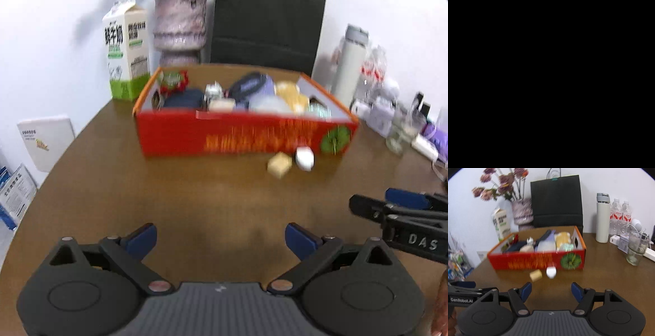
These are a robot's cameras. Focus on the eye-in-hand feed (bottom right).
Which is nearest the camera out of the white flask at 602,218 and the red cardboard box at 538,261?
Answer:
red cardboard box
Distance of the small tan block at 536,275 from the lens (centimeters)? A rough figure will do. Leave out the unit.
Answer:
27
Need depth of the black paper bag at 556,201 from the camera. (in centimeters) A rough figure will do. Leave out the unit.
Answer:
39
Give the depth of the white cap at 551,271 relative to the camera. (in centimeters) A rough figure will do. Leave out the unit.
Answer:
27
